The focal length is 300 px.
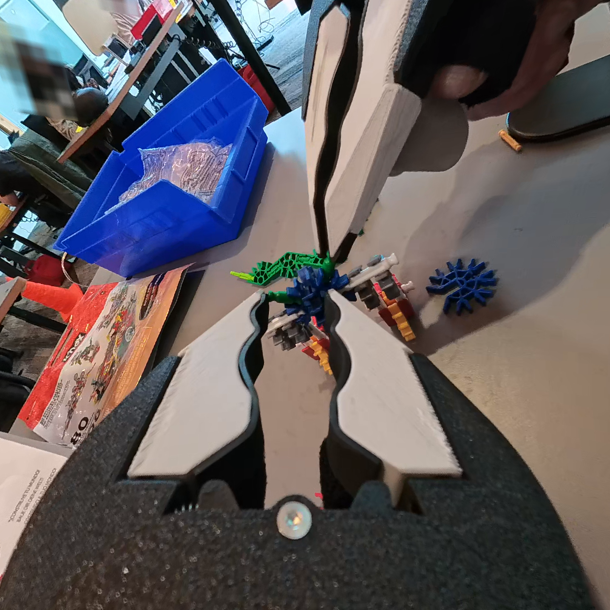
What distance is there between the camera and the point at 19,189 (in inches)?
123.55

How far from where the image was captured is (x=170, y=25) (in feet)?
7.021

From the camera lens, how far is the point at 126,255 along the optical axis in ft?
1.437

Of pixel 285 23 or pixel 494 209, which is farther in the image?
pixel 285 23

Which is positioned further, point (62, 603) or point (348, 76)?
point (348, 76)

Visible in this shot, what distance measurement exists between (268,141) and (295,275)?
0.280 m

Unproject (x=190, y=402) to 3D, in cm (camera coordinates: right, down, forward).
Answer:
(-3.0, 2.6, 7.6)

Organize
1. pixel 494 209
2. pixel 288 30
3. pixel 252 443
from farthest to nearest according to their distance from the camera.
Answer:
pixel 288 30
pixel 494 209
pixel 252 443

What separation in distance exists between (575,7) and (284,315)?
17.7cm

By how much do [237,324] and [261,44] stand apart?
13.976ft

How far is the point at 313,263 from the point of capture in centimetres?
26.7

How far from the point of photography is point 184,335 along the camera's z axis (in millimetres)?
337

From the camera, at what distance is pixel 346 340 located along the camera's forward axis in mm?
100

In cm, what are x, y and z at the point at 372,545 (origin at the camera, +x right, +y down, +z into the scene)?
(1.1, 3.8, 4.6)

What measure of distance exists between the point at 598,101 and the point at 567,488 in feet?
0.756

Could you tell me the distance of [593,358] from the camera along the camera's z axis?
0.472ft

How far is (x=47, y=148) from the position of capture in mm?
2984

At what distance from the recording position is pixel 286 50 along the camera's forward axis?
2958mm

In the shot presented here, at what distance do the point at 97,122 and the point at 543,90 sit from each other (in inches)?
88.55

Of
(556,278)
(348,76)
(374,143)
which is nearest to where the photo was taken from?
(374,143)

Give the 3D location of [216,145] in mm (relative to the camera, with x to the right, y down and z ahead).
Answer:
(-122, -215, 434)

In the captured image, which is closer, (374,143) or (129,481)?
(129,481)

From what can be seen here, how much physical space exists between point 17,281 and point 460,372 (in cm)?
180.1
